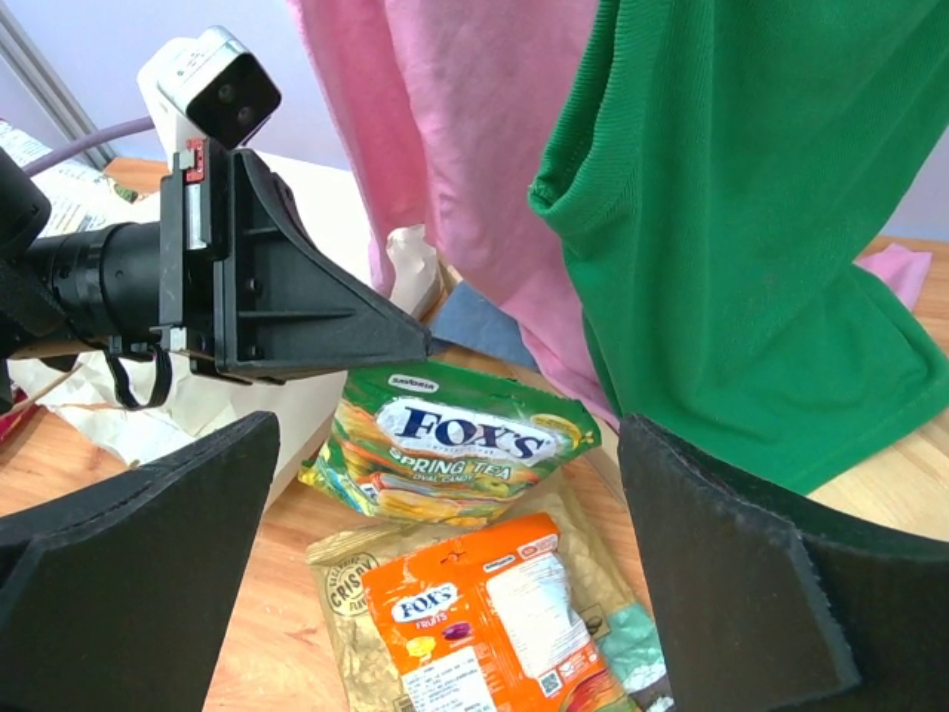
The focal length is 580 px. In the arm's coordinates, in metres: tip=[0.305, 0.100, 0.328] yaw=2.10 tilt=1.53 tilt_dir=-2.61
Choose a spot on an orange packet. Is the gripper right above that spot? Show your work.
Orange packet: at (479, 626)
Going straight down, the gripper lands at: (509, 639)
Error right in the image ≈ -0.019 m
Error up in the image ≈ 0.008 m
Image right, in the arm's axes = (cos(yaw), sin(yaw)) = (cos(2.10), sin(2.10)) = (-0.505, 0.863)
Image up, in the arm's axes = (-sin(yaw), cos(yaw)) = (-0.863, -0.505)
Move = error right * image right + error up * image up = -0.019 * (-0.505, 0.863) + 0.008 * (-0.863, -0.505) = (0.003, -0.020) m
New position = tip + move = (0.305, 0.100) + (0.003, -0.020) = (0.308, 0.080) m
Distance to move = sqrt(0.003^2 + (-0.020)^2) = 0.02022 m
Lined up (within 0.02 m)? 0.02022 >= 0.02, so no
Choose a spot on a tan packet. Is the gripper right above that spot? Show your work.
Tan packet: at (337, 559)
Going straight down, the gripper lands at: (509, 639)
Error right in the image ≈ -0.129 m
Error up in the image ≈ 0.065 m
Image right, in the arm's axes = (cos(yaw), sin(yaw)) = (cos(2.10), sin(2.10)) = (-0.505, 0.863)
Image up, in the arm's axes = (-sin(yaw), cos(yaw)) = (-0.863, -0.505)
Move = error right * image right + error up * image up = -0.129 * (-0.505, 0.863) + 0.065 * (-0.863, -0.505) = (0.009, -0.144) m
New position = tip + move = (0.305, 0.100) + (0.009, -0.144) = (0.314, -0.044) m
Distance to move = sqrt(0.009^2 + (-0.144)^2) = 0.144 m
Lined up (within 0.02 m)? 0.144 >= 0.02, so no
